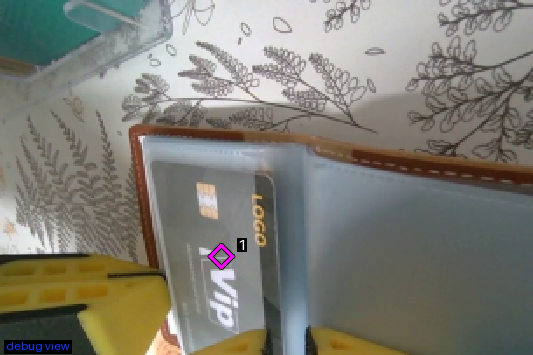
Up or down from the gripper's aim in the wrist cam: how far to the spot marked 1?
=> 12 mm up
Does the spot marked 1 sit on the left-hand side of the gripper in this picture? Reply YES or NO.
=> YES
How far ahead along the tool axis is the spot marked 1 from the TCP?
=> 24 mm
